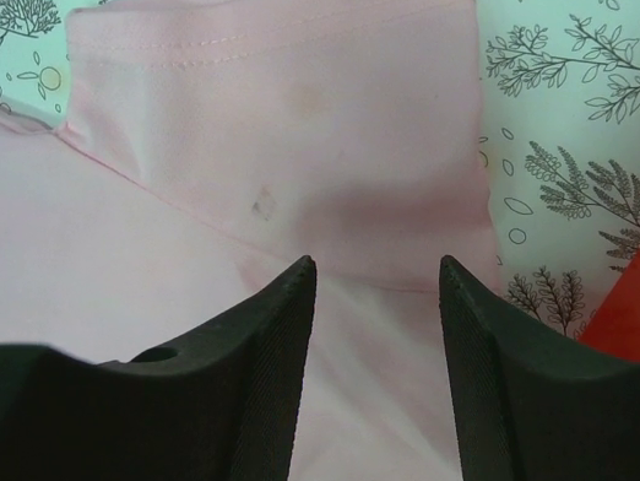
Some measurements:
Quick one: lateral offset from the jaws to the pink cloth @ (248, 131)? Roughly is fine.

Left by 50 mm.

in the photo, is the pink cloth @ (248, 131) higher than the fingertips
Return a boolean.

True.

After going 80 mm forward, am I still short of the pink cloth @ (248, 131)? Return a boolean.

False

